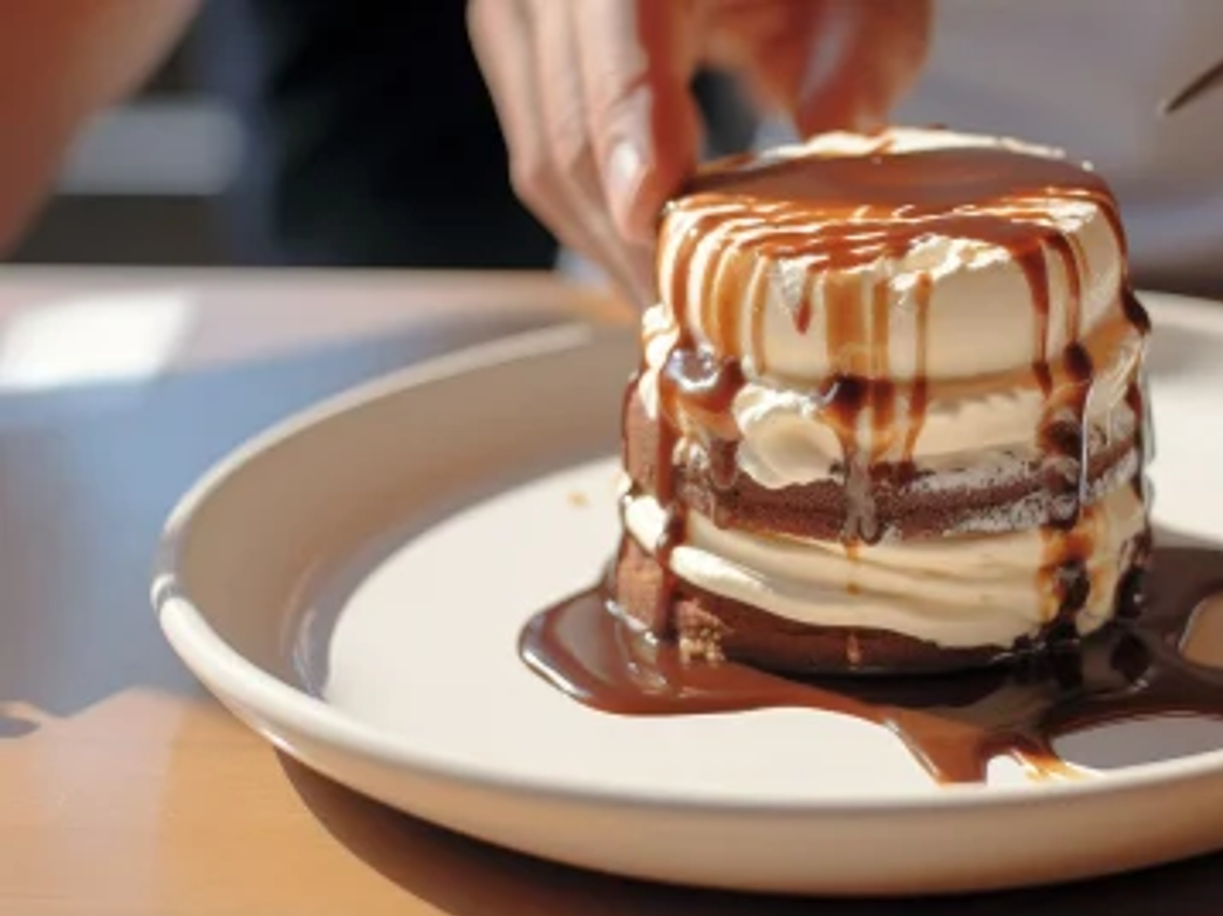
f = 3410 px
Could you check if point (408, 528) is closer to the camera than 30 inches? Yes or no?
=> yes
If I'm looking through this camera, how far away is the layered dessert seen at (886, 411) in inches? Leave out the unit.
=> 21.4
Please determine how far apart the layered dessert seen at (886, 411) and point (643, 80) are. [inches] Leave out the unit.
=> 4.1
